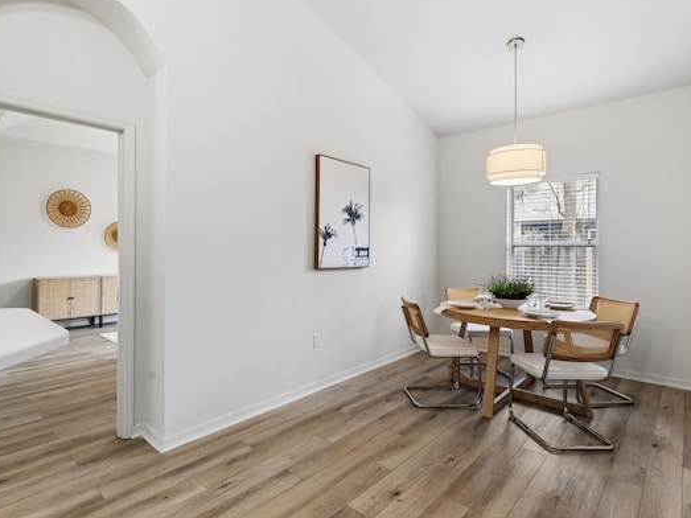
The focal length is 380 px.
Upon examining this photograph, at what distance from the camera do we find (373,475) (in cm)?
217

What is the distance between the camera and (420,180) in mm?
4852

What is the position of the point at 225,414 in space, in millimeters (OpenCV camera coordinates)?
(-854, 1092, 2691)

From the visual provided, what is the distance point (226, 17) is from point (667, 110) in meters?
3.96

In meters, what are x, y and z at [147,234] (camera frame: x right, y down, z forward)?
(-1.31, -0.16, 2.47)

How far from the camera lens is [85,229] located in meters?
6.00

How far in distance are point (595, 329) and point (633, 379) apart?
2016mm

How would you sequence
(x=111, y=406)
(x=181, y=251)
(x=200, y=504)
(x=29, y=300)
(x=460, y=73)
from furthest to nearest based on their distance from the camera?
(x=29, y=300)
(x=460, y=73)
(x=111, y=406)
(x=181, y=251)
(x=200, y=504)

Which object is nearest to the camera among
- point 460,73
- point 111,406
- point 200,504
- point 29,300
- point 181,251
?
point 200,504

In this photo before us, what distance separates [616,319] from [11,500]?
420 centimetres

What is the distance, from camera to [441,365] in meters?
4.24

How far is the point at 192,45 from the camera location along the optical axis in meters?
2.45

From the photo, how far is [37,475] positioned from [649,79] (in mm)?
5429

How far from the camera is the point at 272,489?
6.58 feet

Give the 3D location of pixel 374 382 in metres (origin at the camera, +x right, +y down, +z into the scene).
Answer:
(0.26, 1.15, 3.65)

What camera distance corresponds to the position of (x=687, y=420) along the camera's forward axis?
2.95m

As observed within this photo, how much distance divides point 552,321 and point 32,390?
414 centimetres

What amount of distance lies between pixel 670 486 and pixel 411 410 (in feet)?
4.88

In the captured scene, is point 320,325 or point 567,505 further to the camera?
point 320,325

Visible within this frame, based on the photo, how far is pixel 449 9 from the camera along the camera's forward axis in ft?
10.2

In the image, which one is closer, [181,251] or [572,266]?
[181,251]

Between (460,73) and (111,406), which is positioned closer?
(111,406)

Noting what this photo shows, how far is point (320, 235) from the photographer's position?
11.1ft
